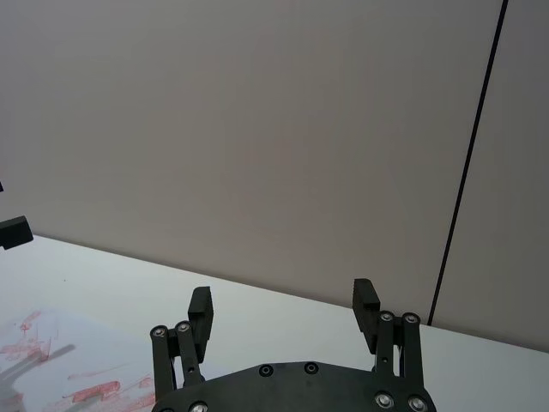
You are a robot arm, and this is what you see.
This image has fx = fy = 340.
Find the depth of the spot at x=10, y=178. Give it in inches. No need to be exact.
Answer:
24 inches, roughly.
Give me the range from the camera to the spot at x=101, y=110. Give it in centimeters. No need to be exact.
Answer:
It's 51 centimeters away.
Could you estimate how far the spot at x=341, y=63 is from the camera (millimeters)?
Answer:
392 millimeters from the camera.
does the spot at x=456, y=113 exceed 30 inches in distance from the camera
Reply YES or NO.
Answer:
NO
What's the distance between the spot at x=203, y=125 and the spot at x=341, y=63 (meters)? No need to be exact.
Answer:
Around 0.20 meters.
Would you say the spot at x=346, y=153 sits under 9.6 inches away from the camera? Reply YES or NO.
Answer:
NO
